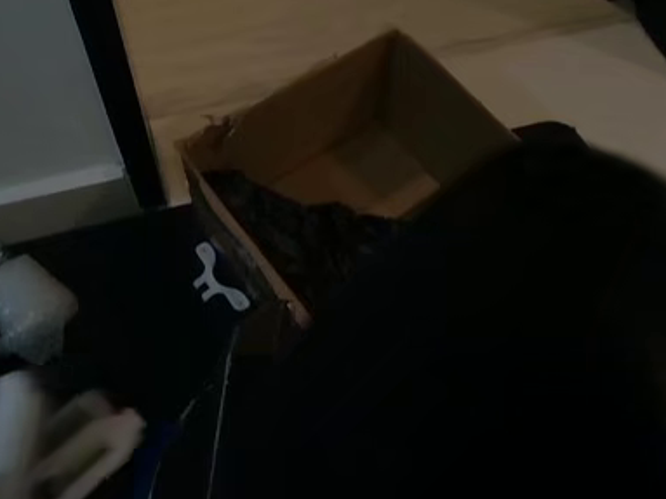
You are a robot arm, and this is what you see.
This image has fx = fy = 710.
Prompt: Tell me if pixel [287, 190] is farther away than pixel [82, 153]. Return a boolean.
Response: True

Prompt: When you look at this picture and think about how far things are from the camera, which would you say is nearer, pixel [406, 112] or pixel [268, 272]?
Response: Pixel [268, 272]

Prompt: what depth is pixel [463, 127] at
Answer in centimeters.
Response: 68.5 centimetres

